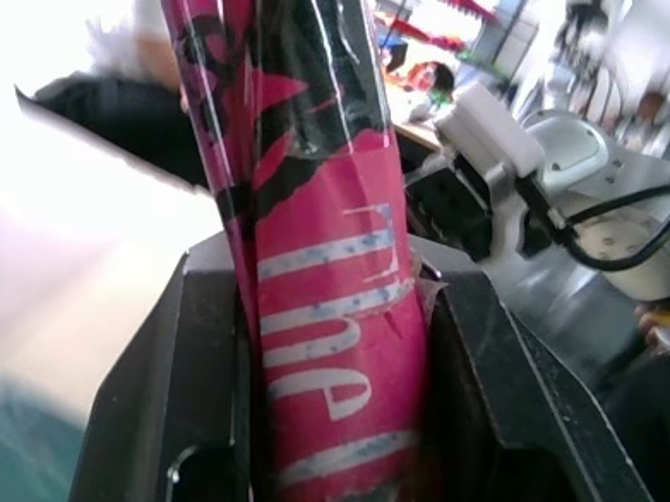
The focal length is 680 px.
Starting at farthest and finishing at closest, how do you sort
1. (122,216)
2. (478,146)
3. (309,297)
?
1. (122,216)
2. (478,146)
3. (309,297)

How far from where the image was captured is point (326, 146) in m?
0.065

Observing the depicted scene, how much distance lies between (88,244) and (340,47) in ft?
1.758

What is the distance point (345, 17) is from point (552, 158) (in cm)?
30.8

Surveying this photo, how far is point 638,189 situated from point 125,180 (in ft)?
1.709

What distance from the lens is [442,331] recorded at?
72 mm

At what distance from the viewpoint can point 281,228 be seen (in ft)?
0.213

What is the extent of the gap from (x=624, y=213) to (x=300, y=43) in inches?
13.03

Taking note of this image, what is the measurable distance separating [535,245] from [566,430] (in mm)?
287

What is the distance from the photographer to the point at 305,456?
2.56 inches

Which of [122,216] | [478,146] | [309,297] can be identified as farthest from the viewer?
[122,216]

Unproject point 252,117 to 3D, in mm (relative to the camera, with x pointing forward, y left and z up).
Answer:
(65, 8, 13)

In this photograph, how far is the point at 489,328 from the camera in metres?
0.070

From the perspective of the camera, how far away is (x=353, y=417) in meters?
0.065

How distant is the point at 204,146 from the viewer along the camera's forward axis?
0.068m

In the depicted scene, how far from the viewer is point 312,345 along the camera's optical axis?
65 mm

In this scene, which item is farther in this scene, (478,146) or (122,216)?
(122,216)

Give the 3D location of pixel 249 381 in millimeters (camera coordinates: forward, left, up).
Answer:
(63, 8, -12)

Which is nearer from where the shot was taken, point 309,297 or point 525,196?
point 309,297

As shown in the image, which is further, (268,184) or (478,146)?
(478,146)

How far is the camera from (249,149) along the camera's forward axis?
0.215 feet

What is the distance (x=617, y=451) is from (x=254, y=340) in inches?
1.33

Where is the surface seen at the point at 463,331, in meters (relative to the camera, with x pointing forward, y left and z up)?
(0.069, -0.012, -0.008)
